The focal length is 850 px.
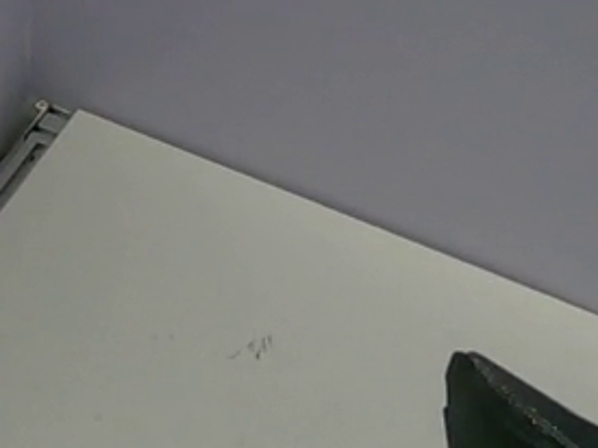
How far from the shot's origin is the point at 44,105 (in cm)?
81.8

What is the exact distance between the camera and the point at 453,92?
2.228ft

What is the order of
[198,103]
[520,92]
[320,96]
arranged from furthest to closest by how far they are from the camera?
[198,103] > [320,96] > [520,92]

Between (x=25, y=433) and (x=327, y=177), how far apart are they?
1.145 feet

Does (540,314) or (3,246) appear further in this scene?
(540,314)

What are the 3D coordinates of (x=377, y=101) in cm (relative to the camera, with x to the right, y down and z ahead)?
(6.3, -10.0, 70.8)

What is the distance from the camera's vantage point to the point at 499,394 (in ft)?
0.39

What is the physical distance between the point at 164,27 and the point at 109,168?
0.454ft

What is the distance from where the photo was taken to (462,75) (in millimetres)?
666

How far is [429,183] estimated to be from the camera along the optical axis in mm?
752

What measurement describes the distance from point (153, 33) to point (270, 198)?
0.598ft

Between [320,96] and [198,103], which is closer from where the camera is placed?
[320,96]

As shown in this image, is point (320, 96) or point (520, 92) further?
point (320, 96)

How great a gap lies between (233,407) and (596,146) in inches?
13.61

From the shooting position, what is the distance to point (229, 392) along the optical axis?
0.66 metres

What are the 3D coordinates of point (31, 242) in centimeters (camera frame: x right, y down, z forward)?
(-22.3, 1.5, 69.9)

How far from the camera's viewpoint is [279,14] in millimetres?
677

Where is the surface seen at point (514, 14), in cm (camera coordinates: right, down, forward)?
(15.2, -14.8, 61.9)

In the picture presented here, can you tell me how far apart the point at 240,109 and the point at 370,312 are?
0.21 meters

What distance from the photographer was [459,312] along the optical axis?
0.76 metres

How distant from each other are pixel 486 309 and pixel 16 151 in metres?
0.45

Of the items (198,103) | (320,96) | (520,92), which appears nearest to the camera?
(520,92)

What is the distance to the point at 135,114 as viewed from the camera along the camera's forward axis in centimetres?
79.9
